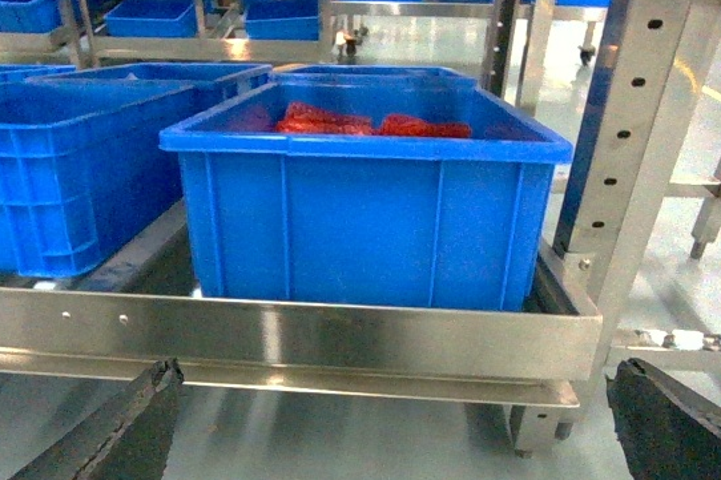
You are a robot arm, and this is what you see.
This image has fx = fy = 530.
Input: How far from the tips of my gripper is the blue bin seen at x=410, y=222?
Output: About 37.7 centimeters
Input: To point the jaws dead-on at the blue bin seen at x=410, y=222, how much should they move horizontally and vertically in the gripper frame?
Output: 4.7 centimeters right / 14.3 centimeters down
